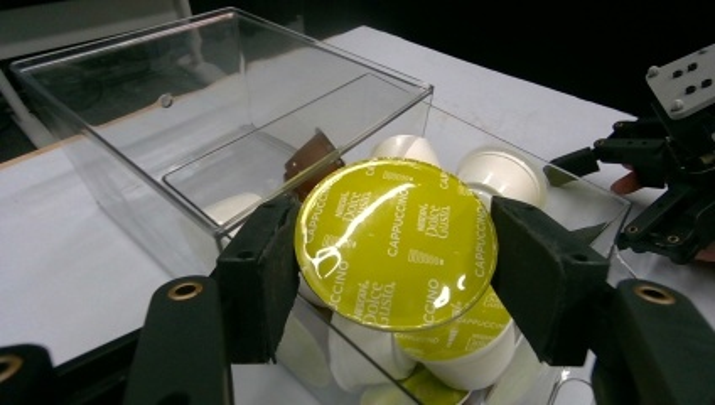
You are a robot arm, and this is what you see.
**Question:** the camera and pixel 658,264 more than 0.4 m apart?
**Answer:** Nope.

